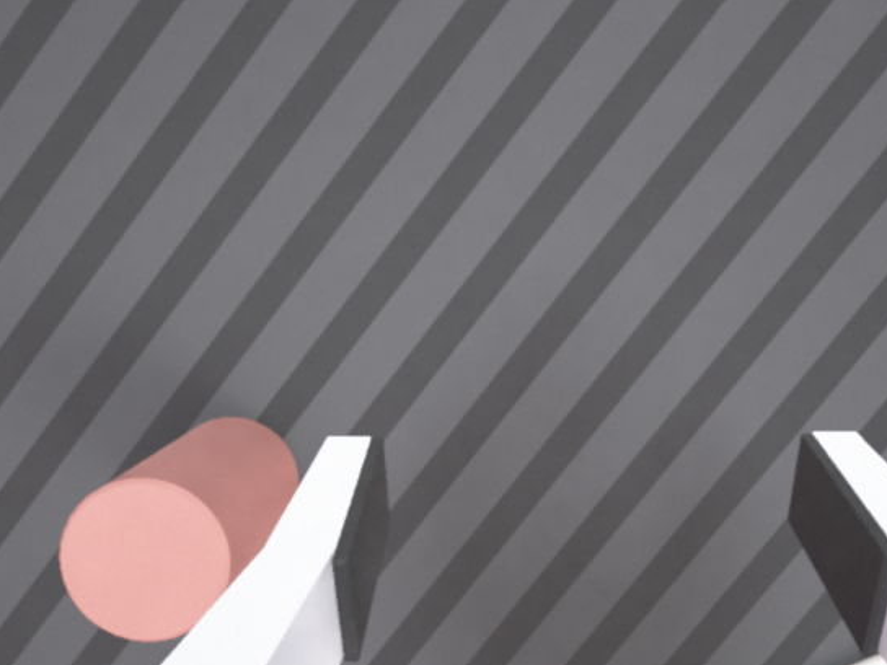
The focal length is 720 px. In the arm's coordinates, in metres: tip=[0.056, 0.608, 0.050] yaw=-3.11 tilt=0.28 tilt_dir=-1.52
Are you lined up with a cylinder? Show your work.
Cylinder: pixel (176, 528)
Going straight down, the gripper lands at: (550, 348)
Gap right in the picture ≈ -0.091 m
Gap up in the picture ≈ -0.032 m
Picture right, in the arm's axes = (cos(yaw), sin(yaw)) = (cos(-3.11), sin(-3.11)) = (-1.000, -0.032)
Picture up, in the arm's axes = (-sin(yaw), cos(yaw)) = (0.032, -1.000)
Move = gap right × picture right + gap up × picture up = -0.091 × (-1.000, -0.032) + (-0.032) × (0.032, -1.000) = (0.090, 0.035) m
Goal = tip + move = (0.056, 0.608) + (0.090, 0.035) = (0.146, 0.643) m
Length of the move = √(0.090² + 0.035²) = 0.097 m
Lined up (within 0.02 m)? 0.097 ≥ 0.02, so no
